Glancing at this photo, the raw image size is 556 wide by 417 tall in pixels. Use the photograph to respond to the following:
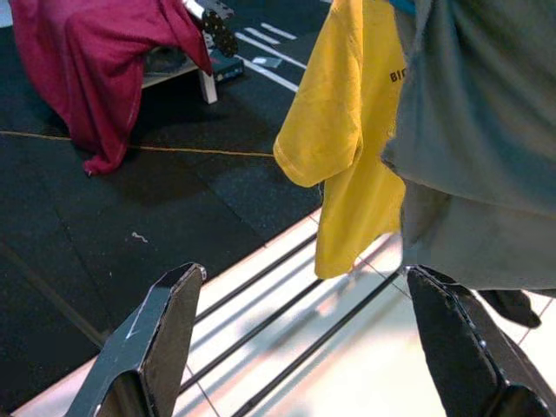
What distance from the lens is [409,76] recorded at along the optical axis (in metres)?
0.257

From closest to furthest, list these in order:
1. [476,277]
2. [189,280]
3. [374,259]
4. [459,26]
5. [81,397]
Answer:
[81,397] < [189,280] < [459,26] < [476,277] < [374,259]

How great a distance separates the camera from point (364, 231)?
63.3 centimetres

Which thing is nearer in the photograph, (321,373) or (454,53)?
(454,53)

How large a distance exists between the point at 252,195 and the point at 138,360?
1129 millimetres

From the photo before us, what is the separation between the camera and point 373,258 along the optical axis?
1035 mm

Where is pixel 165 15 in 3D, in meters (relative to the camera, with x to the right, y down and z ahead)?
(-0.372, -0.640, 1.156)

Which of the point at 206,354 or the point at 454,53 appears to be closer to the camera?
the point at 454,53

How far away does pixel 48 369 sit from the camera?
2.722ft

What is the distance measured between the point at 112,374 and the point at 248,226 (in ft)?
3.421

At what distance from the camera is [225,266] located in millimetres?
1008

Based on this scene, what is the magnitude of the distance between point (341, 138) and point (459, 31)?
223 millimetres

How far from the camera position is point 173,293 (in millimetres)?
84

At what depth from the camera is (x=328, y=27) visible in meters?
0.393

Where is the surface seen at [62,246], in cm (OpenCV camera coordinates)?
(-65.3, 11.2, 106.4)

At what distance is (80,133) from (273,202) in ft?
2.578

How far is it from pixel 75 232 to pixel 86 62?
0.527m

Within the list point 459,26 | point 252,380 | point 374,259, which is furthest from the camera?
point 374,259

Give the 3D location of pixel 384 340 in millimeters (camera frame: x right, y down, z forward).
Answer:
(263, 327, 873)

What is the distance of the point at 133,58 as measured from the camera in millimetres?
1106

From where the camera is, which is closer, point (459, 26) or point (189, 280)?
point (189, 280)

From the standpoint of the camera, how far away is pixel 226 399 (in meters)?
0.794

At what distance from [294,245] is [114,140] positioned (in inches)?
29.26
